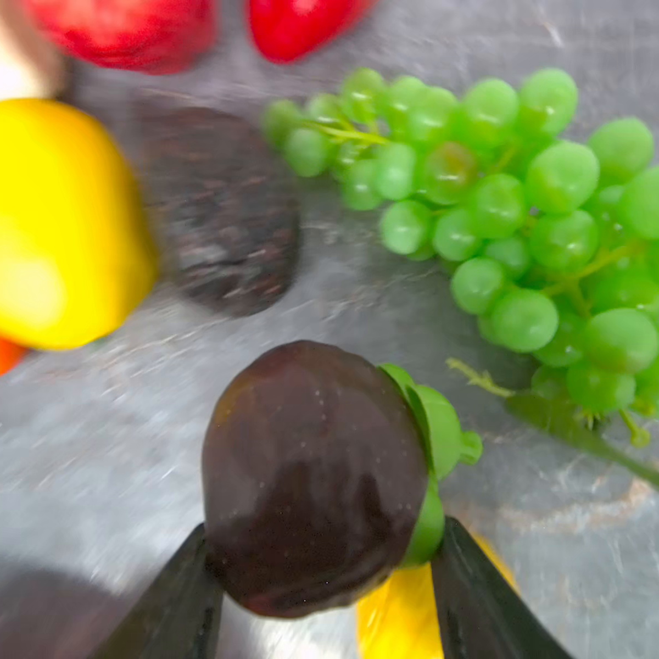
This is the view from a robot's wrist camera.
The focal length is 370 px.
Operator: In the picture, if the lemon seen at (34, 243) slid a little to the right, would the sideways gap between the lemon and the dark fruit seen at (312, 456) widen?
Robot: No.
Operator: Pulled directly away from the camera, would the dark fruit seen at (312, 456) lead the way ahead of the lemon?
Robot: No.
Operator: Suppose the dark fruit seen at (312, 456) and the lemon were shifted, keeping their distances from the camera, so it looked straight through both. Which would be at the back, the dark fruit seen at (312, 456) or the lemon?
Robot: The lemon.
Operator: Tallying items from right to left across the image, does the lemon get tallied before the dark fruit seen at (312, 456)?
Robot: No.
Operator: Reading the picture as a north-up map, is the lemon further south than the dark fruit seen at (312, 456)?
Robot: No.
